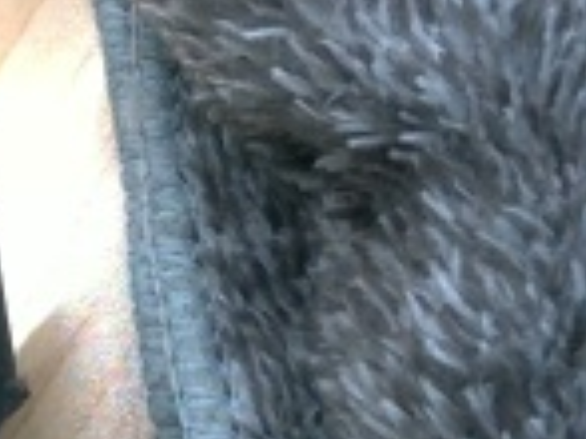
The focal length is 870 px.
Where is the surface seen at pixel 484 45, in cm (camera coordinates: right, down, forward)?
(2.0, -1.8, 9.2)

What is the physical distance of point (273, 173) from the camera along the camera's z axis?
0.301 feet

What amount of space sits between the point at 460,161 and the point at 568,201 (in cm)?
1.1

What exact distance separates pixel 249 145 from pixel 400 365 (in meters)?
0.028

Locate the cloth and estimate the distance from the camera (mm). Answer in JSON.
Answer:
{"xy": [532, 141], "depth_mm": 95}

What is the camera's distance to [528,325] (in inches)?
3.17

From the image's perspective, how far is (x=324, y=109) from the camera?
0.282 feet

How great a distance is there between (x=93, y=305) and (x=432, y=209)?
0.147 feet

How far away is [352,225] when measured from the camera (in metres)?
0.089

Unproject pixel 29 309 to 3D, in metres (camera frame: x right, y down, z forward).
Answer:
(-0.032, 0.011, 0.106)

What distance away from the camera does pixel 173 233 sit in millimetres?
87

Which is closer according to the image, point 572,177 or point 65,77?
point 572,177

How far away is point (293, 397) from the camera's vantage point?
3.28 inches

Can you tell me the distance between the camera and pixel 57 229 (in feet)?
0.362

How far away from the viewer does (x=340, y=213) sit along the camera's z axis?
0.293ft

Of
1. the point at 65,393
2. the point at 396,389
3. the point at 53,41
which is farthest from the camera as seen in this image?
the point at 53,41

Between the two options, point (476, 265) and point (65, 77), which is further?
point (65, 77)
